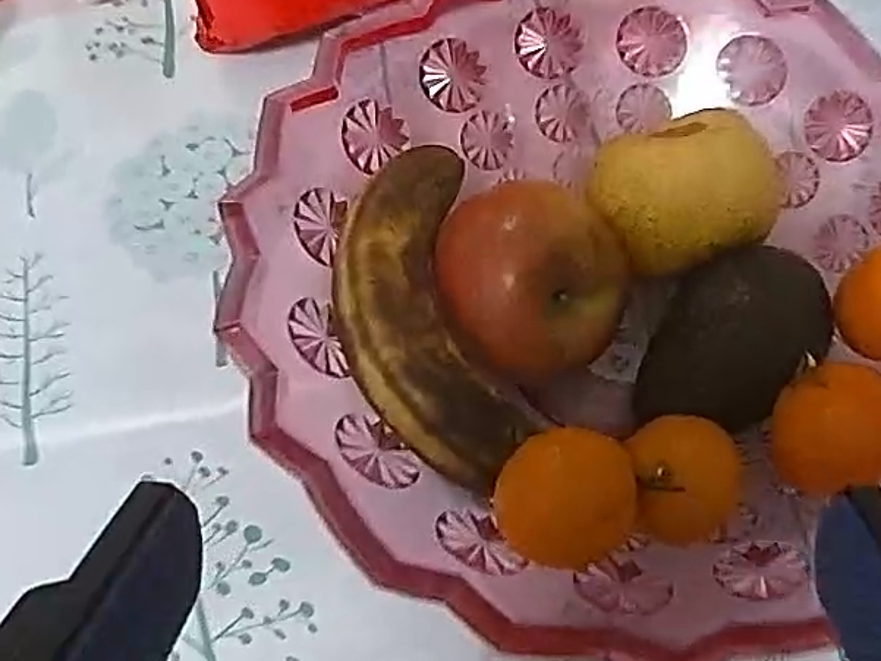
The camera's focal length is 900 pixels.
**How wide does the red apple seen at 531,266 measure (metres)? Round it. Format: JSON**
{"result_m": 0.06}

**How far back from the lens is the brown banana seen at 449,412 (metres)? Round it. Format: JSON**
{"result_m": 0.26}

